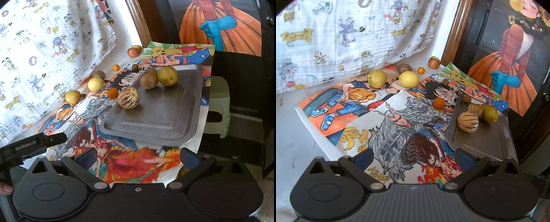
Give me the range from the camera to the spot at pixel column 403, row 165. about 0.173m
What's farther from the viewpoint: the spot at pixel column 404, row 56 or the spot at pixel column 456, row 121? the spot at pixel column 404, row 56
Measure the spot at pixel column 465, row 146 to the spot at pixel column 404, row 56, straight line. about 0.400m
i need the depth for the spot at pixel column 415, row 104 about 0.321m
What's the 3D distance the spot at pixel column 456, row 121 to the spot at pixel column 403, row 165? about 0.184m
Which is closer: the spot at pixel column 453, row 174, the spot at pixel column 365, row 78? the spot at pixel column 453, row 174
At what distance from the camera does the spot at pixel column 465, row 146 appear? about 0.254m
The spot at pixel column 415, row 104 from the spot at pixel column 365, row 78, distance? about 0.187m
